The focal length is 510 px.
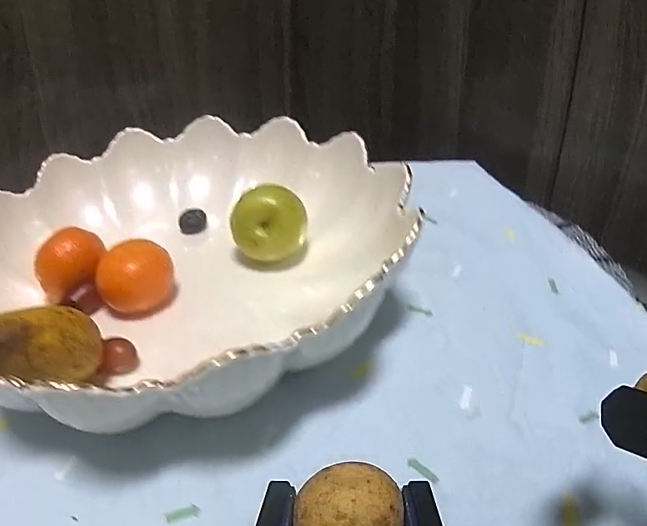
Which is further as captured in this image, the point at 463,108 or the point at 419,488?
the point at 463,108

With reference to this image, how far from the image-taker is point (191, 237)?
357 millimetres

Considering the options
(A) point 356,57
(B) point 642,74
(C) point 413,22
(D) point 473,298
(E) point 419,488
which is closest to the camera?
(E) point 419,488

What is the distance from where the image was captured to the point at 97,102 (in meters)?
0.506

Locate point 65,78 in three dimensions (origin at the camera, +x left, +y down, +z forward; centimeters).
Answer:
(26.7, -20.5, 46.8)

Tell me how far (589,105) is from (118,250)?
39.3 centimetres

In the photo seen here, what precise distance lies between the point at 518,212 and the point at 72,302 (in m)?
0.324

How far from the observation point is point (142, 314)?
28.5 cm

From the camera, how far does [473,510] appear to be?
18.1 centimetres

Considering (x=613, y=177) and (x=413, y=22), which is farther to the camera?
(x=413, y=22)

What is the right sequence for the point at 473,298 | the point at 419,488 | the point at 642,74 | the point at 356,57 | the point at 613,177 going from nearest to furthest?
the point at 419,488 → the point at 473,298 → the point at 642,74 → the point at 613,177 → the point at 356,57

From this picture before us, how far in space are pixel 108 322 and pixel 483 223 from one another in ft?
0.891

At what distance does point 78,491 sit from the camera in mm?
190

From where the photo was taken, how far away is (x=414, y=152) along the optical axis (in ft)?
1.880

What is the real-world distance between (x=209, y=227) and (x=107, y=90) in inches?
10.68

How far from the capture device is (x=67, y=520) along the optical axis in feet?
0.580

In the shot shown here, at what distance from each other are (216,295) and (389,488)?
21.4 cm

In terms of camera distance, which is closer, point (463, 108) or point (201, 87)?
point (463, 108)

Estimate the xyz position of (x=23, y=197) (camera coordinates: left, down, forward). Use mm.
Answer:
(213, -57, 322)

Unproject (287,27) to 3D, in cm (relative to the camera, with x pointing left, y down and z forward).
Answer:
(5.0, -31.9, 63.8)

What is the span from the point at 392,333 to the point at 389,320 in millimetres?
11

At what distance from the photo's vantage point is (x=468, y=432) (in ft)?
0.710

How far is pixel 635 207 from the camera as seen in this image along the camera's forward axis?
15.72 inches
